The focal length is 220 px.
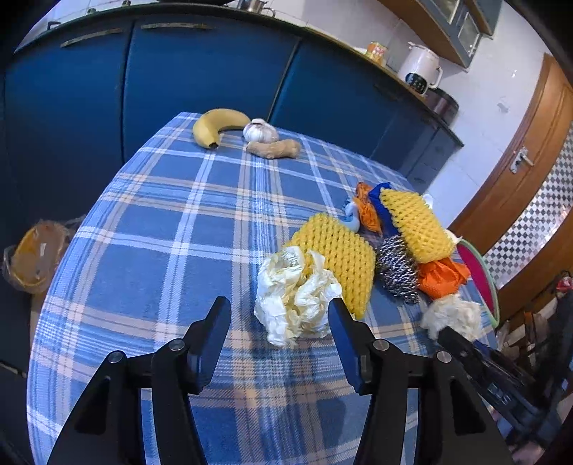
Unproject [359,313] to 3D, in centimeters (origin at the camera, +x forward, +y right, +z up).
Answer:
(15.3, 5.8, -5.2)

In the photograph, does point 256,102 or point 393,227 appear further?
point 256,102

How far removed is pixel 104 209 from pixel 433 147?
1320 mm

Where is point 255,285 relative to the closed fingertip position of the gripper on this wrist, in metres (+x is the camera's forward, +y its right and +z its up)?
(0.028, -0.019, 0.004)

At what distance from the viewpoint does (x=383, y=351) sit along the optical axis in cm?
7.2

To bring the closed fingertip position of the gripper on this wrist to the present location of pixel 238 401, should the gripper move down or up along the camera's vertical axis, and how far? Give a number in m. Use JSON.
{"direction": "down", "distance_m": 0.055}

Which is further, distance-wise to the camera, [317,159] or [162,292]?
[317,159]

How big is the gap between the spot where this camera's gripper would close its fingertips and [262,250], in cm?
6.2

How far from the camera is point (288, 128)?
56.9cm

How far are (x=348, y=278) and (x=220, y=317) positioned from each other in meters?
0.104

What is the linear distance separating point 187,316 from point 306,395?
90 mm

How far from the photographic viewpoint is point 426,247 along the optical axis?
169 millimetres

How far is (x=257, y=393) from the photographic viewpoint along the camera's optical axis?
10.7 cm

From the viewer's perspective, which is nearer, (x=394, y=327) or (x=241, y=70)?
(x=394, y=327)

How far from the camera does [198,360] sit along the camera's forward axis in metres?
0.068

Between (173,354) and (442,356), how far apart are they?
0.342 ft

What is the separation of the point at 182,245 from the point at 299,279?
9.4 cm

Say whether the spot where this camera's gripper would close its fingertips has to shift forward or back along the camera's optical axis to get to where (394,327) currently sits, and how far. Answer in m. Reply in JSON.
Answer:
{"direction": "forward", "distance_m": 0.040}

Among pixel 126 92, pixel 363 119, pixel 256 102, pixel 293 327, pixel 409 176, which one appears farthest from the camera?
pixel 409 176

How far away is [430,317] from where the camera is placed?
0.531 ft

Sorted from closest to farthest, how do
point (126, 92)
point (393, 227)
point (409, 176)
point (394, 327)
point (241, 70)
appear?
point (394, 327) → point (393, 227) → point (126, 92) → point (241, 70) → point (409, 176)

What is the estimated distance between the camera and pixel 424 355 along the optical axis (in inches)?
6.24

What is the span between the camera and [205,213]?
0.190 metres

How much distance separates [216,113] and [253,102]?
9.26 inches

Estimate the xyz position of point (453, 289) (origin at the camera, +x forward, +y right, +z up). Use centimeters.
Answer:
(18.5, 18.8, -5.0)

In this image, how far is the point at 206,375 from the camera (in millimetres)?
72

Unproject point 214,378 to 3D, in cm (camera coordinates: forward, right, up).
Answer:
(10.5, -3.9, -7.7)
